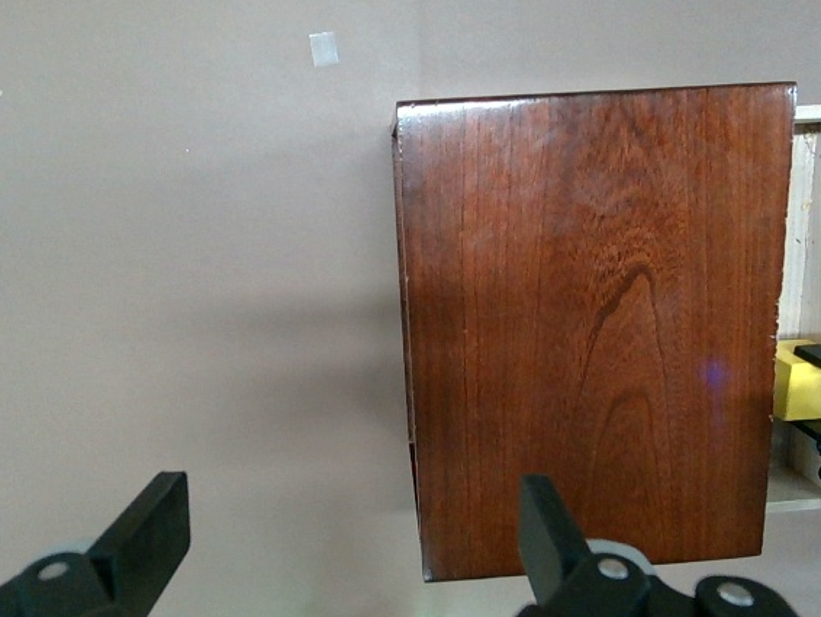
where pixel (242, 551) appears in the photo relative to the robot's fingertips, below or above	below
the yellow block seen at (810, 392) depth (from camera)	0.401 metres
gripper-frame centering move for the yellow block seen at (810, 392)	right by 0.312 metres, down by 0.043 metres
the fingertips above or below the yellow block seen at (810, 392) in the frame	below
